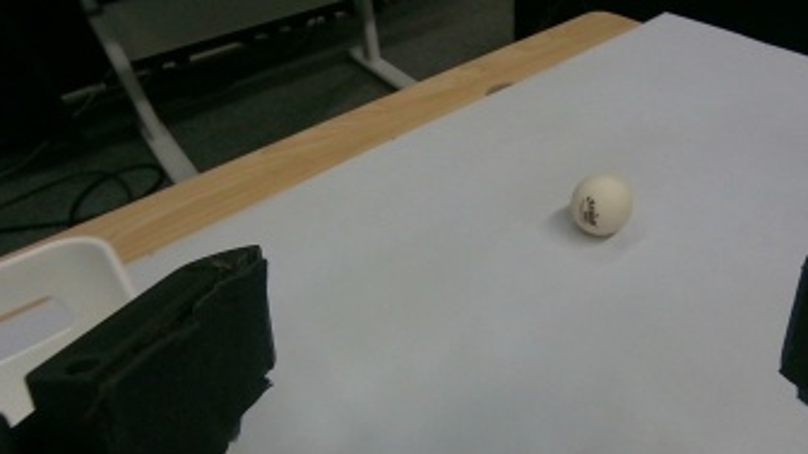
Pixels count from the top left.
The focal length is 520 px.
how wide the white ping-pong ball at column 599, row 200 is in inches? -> 1.5
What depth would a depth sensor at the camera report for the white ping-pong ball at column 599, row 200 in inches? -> 12.9
